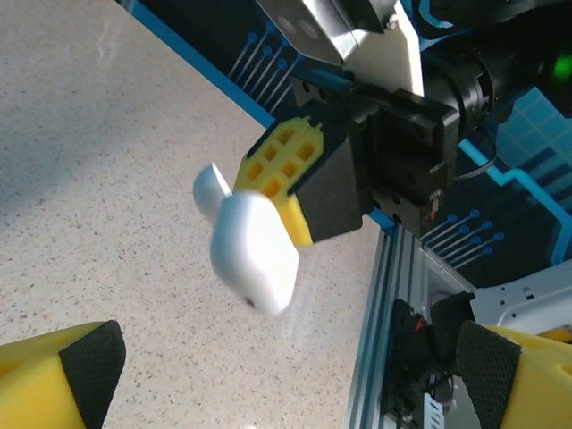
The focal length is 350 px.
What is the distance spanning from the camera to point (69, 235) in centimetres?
35.1

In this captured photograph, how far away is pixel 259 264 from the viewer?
0.125 m

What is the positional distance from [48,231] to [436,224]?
0.682 m

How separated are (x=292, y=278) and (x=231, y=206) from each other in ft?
0.134

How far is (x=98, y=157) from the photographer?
1.381 ft

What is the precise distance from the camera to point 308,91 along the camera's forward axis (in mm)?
196

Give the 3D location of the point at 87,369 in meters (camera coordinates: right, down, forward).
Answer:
(-0.046, 0.036, 0.079)

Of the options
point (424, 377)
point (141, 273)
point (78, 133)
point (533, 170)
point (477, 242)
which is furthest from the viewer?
point (477, 242)

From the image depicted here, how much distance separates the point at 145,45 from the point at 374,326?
0.606 metres

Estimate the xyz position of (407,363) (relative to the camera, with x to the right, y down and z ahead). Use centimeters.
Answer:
(17.3, 21.3, 49.3)

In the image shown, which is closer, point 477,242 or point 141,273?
point 141,273

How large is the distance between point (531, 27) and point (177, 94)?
1.654ft

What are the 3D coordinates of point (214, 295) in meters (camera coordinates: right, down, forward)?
(-0.083, 0.096, 0.409)

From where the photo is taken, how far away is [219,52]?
68.8cm

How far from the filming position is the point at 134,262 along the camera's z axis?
0.375 metres

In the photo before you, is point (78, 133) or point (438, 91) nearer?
point (438, 91)

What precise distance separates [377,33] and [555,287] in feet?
1.240

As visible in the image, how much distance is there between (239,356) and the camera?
384mm

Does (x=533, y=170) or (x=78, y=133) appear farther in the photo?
(x=533, y=170)

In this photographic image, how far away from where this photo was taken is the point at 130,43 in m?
0.579

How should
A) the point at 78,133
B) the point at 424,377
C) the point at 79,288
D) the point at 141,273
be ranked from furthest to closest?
the point at 424,377 → the point at 78,133 → the point at 141,273 → the point at 79,288

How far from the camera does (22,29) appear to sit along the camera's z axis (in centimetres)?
46.3

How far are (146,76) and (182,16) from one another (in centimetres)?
20.2
